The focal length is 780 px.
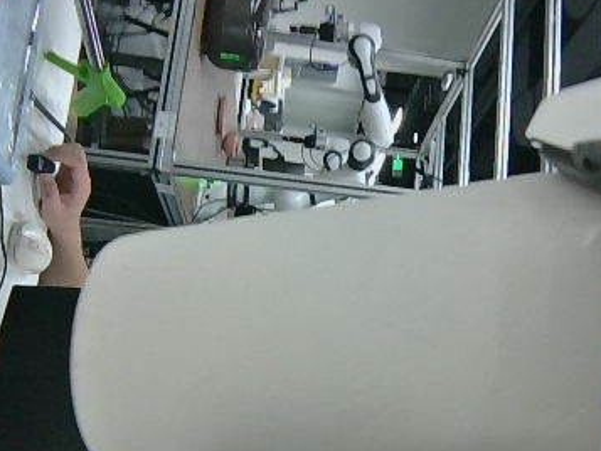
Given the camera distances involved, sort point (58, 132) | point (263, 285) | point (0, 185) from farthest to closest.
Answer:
point (58, 132) > point (0, 185) > point (263, 285)

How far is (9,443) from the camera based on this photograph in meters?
0.703

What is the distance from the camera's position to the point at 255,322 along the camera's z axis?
122mm

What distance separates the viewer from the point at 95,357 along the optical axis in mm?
135

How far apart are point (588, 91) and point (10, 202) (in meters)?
1.039

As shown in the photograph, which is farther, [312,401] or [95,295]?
[95,295]

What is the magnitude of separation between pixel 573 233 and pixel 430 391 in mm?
30

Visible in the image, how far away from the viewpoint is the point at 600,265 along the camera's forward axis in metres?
0.104

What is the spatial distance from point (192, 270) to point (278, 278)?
0.016 meters

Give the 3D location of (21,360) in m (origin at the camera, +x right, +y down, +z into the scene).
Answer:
(-0.255, 0.125, 0.736)

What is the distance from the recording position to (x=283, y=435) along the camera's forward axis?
0.392 feet

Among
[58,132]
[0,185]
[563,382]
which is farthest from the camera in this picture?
[58,132]

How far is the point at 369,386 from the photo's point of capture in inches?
4.40

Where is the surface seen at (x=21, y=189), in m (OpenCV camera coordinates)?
(-0.372, -0.047, 1.092)

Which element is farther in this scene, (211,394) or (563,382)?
(211,394)

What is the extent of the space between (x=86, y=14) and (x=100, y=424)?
1085mm

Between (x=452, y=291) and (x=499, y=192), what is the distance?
0.018 m

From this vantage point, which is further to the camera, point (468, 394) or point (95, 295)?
point (95, 295)

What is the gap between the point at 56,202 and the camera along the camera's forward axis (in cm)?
116.3

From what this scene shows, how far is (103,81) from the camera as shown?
43.77 inches

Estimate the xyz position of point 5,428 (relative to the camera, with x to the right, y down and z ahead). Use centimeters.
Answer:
(-26.1, 18.1, 70.9)

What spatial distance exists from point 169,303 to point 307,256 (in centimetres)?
2.5

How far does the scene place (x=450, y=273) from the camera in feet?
0.367
